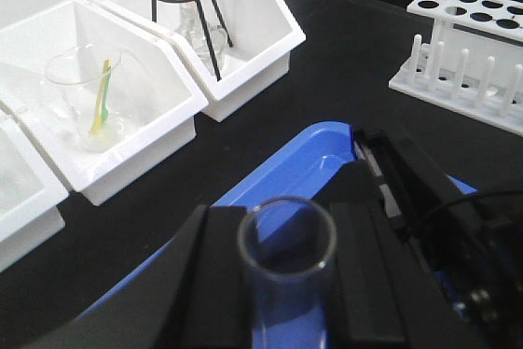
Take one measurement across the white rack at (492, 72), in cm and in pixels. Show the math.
Real size ~ 14.2 cm
Opposite edges: (481, 119), (510, 0)
Size in the image = sqrt((510 - 481)**2 + (119 - 0)**2) = 122 px
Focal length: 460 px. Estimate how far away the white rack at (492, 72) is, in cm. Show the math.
Distance from the camera = focal length * real size / size in the image = 460 * 14.2 / 122 = 53.5 cm
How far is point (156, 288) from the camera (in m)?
0.080
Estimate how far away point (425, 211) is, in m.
0.168
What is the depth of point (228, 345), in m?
0.075
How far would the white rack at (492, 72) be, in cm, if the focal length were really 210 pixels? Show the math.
Distance from the camera = focal length * real size / size in the image = 210 * 14.2 / 122 = 24.4 cm
